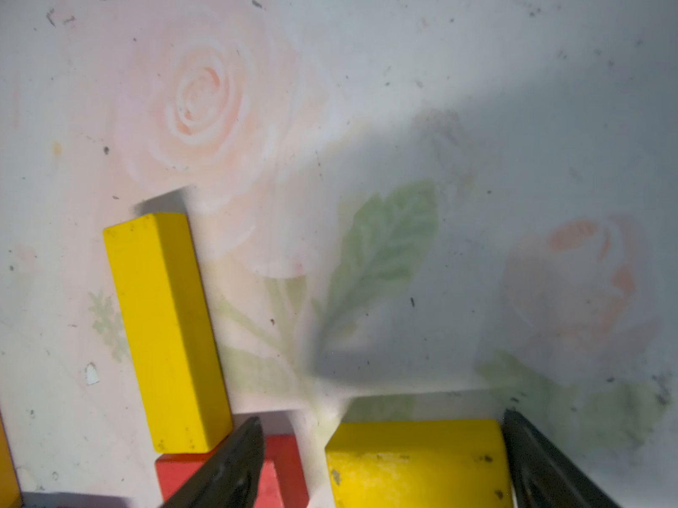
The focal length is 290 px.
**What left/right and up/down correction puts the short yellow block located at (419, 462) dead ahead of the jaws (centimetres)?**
right by 1.4 centimetres, then down by 0.4 centimetres

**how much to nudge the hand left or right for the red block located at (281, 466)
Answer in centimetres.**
left by 3.5 centimetres

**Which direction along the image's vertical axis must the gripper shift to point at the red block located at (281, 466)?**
down

